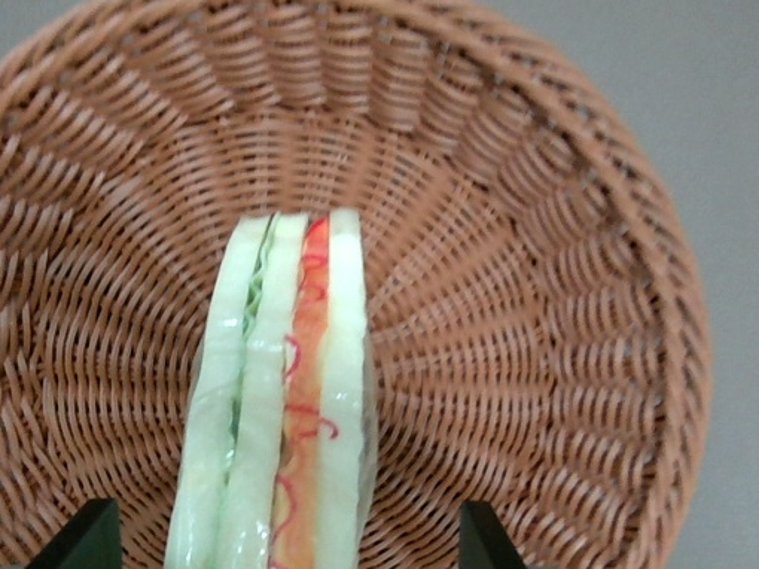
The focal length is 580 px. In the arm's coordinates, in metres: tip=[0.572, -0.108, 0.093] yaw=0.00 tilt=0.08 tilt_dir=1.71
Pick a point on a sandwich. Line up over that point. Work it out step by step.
Sandwich: pixel (280, 404)
Going straight down, the gripper lands at: (294, 508)
Gap right in the picture ≈ -0.004 m
Gap up in the picture ≈ 0.029 m
Picture right, in the arm's axes = (cos(yaw), sin(yaw)) = (cos(0.00), sin(0.00)) = (1.000, 0.000)
Picture up, in the arm's axes = (-sin(yaw), cos(yaw)) = (0.000, 1.000)
Move = gap right × picture right + gap up × picture up = -0.004 × (1.000, 0.000) + 0.029 × (0.000, 1.000) = (-0.004, 0.029) m
New position = tip + move = (0.572, -0.108) + (-0.004, 0.029) = (0.568, -0.079) m
Length of the move = √((-0.004)² + 0.029²) = 0.029 m
Lined up to begin with (within 0.02 m)? 0.029 ≥ 0.02, so no
